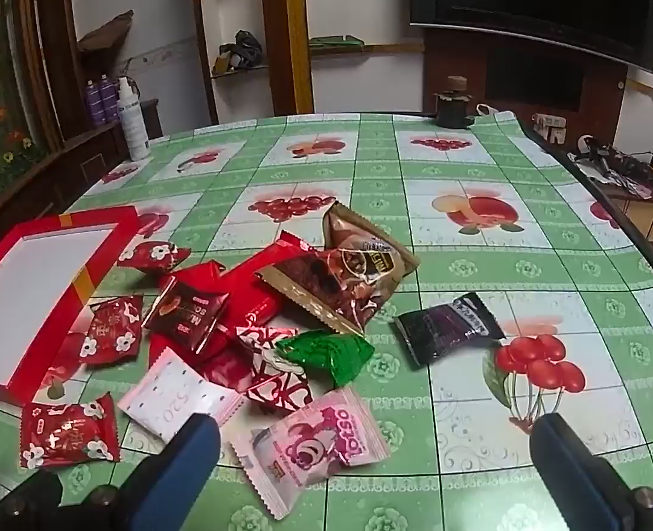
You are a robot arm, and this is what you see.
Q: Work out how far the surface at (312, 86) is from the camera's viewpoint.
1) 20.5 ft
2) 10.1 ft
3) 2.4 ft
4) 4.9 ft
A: 4
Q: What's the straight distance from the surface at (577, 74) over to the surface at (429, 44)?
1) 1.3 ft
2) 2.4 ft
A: 2
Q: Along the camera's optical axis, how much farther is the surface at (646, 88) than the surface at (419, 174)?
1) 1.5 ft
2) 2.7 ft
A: 2
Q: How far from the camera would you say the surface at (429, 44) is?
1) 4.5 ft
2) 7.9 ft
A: 1
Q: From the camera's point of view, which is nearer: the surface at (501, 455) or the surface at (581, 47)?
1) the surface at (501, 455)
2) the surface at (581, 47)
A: 1
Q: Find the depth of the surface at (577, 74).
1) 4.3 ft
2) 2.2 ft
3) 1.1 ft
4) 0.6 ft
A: 1
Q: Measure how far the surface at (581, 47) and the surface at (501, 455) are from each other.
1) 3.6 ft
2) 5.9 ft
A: 2
